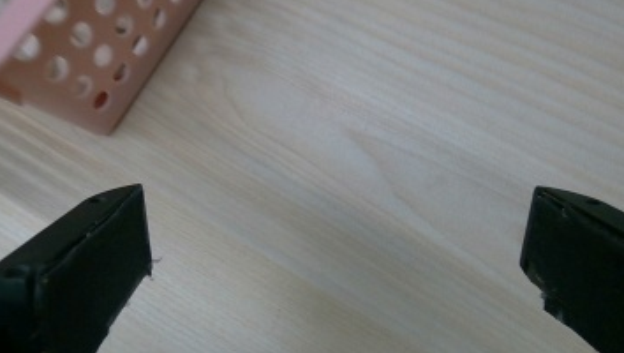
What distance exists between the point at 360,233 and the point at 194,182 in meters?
0.080

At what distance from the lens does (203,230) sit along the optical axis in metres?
0.173

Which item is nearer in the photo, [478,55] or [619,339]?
[619,339]

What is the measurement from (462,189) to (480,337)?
63mm

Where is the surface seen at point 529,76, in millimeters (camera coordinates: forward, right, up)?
(184, 103, 47)

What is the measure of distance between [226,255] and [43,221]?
3.52 inches

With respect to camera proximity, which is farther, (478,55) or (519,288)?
(478,55)

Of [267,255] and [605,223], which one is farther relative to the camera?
[267,255]

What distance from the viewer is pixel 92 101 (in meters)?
0.155

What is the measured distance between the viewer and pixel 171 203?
176mm

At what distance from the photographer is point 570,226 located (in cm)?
7.7

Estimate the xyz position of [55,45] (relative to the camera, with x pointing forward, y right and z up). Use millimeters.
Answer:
(124, -86, 44)

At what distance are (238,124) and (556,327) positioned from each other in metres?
0.164

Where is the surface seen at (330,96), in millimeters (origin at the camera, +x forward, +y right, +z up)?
(184, 9, 39)

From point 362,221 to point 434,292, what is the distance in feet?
0.140

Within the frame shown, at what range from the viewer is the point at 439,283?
167 mm

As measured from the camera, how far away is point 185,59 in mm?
190

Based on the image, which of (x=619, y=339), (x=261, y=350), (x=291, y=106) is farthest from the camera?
(x=291, y=106)

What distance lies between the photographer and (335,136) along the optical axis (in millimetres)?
180

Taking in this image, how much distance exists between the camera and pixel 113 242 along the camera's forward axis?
0.072m

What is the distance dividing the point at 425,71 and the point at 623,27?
98 mm

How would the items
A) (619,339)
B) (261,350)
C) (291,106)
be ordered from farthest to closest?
1. (291,106)
2. (261,350)
3. (619,339)

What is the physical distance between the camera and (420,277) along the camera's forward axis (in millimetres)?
167
